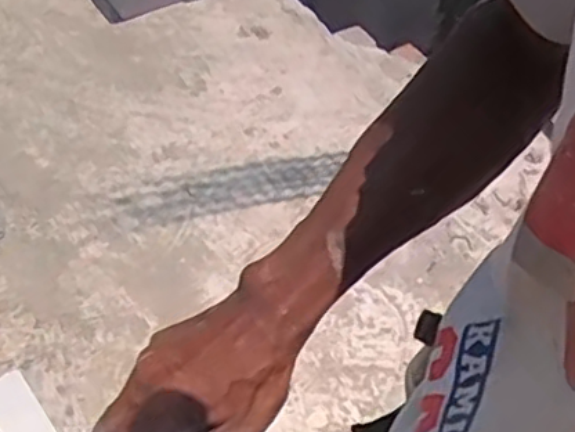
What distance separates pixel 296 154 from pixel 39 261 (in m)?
0.607

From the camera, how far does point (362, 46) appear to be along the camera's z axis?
2.205 metres

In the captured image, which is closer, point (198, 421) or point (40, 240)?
point (198, 421)

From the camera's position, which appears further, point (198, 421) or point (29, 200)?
point (29, 200)

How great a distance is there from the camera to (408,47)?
2369 mm

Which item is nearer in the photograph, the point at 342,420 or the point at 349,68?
the point at 342,420

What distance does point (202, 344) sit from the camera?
0.455 m

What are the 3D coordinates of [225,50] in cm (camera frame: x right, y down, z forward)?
(-15.3, -41.0, 191.9)

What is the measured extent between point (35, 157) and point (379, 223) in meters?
1.398

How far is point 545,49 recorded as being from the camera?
0.461 m

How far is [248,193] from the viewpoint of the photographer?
1.689 meters

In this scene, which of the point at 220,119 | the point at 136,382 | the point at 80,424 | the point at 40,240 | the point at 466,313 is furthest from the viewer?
the point at 220,119

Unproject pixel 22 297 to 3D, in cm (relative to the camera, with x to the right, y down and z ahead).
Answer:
(-52.6, 16.1, 150.6)

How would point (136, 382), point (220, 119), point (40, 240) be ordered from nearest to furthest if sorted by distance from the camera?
point (136, 382), point (40, 240), point (220, 119)

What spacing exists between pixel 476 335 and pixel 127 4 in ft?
5.750

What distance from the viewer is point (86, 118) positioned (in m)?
1.785

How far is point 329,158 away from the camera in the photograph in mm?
1738

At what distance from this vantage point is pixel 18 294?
1.509m

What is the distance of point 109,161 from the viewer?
170.3 centimetres

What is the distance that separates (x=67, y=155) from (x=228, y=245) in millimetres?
438

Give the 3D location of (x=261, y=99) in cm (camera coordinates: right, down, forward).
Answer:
(-6.1, -27.5, 182.9)

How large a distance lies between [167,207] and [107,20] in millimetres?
611

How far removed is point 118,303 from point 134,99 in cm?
55.0
